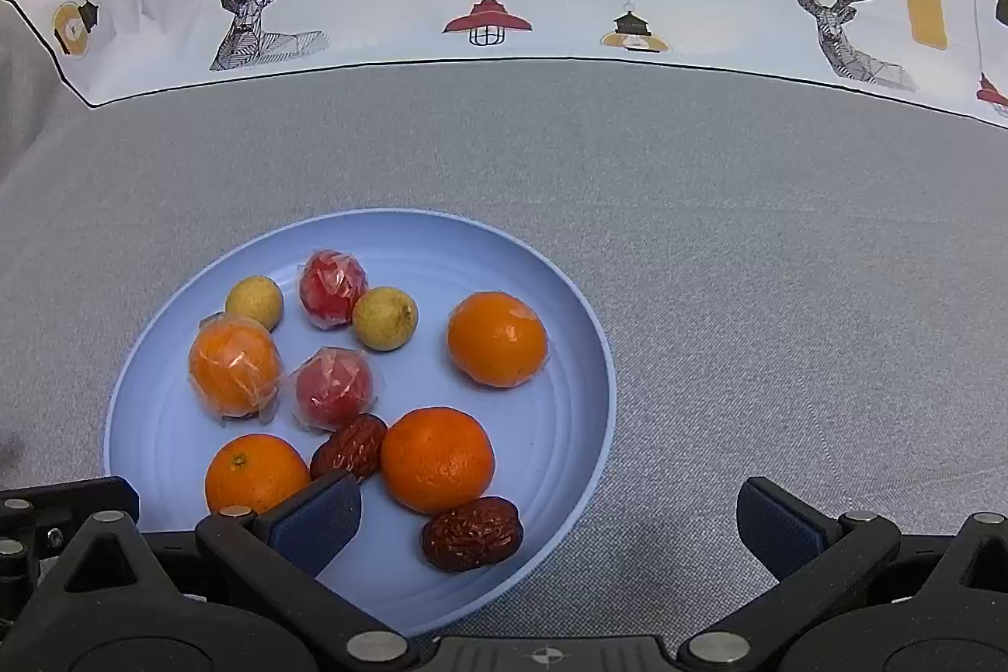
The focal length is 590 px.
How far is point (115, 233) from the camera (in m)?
0.294
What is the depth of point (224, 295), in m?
0.241
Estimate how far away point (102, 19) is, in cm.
41.9
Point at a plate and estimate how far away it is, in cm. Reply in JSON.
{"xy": [552, 426], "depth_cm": 21.7}
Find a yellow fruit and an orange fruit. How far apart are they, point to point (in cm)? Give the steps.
Yellow fruit: at (258, 300), depth ≈ 23.0 cm
Orange fruit: at (496, 338), depth ≈ 21.6 cm
Offset across the image ≈ 10.6 cm
Depth offset = 23.0 − 21.6 = 1.4 cm
Total distance = √(offset across the image² + depth offset²) = √(10.6² + 1.4²) = 10.7 cm
